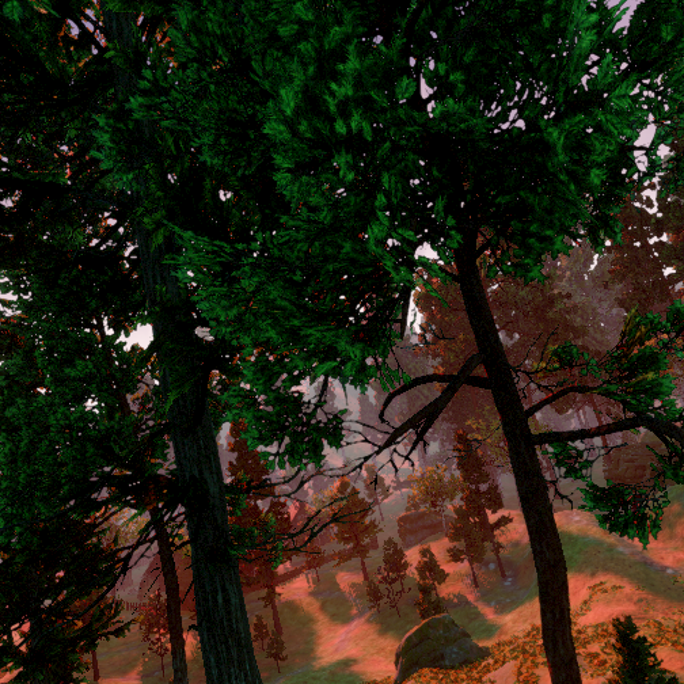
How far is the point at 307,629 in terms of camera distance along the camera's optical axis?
1882 inches

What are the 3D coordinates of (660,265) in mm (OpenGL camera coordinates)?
(34938, 8190, -46125)

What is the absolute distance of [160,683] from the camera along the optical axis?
1575 inches

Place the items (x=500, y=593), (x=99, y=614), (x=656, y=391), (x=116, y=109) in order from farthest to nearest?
(x=500, y=593), (x=99, y=614), (x=116, y=109), (x=656, y=391)

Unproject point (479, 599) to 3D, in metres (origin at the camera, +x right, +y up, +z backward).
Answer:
(13.99, -26.11, -41.26)

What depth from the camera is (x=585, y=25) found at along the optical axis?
2311 millimetres

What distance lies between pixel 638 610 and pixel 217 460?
28.9m

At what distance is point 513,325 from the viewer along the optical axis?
67.2 metres

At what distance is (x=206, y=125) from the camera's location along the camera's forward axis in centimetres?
652

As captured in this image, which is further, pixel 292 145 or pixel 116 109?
pixel 116 109

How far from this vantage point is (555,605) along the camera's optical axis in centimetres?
606

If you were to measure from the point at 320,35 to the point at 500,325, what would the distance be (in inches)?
2636

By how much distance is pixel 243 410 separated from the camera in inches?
226

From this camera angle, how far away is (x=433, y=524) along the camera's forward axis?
62868 millimetres

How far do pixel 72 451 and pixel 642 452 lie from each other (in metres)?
58.8

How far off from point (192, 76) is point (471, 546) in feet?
162

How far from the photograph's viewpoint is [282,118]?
343 cm

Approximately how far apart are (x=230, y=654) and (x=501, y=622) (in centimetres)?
3151

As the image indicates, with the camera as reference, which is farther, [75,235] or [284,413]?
[75,235]

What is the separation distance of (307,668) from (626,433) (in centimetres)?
6485

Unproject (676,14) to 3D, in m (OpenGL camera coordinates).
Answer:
(2.80, 2.71, -3.65)

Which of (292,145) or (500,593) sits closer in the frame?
(292,145)

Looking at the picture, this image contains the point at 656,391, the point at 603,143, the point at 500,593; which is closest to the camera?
the point at 603,143
